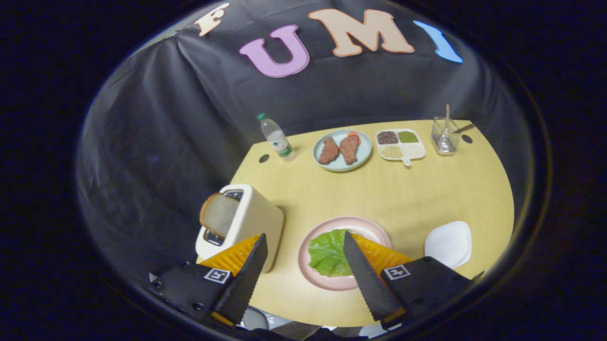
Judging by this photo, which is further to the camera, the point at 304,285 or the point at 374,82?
the point at 374,82

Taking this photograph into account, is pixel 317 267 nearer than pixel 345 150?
Yes

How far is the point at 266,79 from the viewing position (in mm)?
577

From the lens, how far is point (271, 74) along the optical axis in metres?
0.554

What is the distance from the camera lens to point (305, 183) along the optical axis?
19.81 inches

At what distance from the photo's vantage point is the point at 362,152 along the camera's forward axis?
0.493 meters

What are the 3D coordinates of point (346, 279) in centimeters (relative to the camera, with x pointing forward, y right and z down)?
(25.4, 8.2, 25.0)

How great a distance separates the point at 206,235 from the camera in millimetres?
269

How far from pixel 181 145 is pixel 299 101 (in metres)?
0.655

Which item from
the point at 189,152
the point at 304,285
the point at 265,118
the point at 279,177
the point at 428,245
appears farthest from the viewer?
the point at 189,152

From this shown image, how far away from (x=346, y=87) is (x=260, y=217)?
65.9 cm

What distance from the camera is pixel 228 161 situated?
0.850 meters

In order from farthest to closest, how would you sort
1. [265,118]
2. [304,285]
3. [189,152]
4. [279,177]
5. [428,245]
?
[189,152]
[279,177]
[265,118]
[304,285]
[428,245]

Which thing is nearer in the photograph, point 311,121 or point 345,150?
point 345,150

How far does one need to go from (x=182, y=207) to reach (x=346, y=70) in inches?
42.12

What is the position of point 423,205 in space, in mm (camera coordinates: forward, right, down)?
(310, 295, 84)

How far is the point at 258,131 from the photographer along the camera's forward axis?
84.3cm

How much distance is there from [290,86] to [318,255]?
2.459ft

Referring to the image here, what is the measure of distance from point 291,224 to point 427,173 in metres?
0.433

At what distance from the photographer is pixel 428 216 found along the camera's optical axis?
0.936ft

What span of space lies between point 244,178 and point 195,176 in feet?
1.069

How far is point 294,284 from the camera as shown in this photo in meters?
0.286

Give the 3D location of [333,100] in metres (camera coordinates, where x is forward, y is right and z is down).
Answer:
(0.629, 0.119, -0.404)
